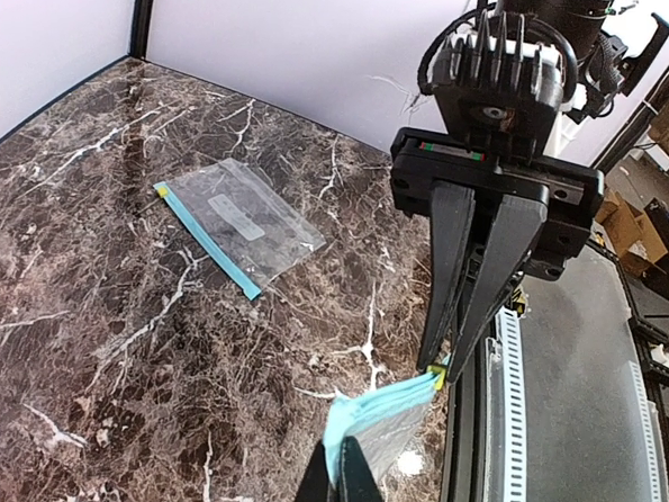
In this photo, of the surface at (130, 11) and the surface at (152, 400), the one closer to the camera is the surface at (152, 400).
The camera depth at the surface at (236, 346) is 0.374 meters.
The vector from the surface at (252, 457) to the surface at (152, 400) has a length of 0.105 meters.
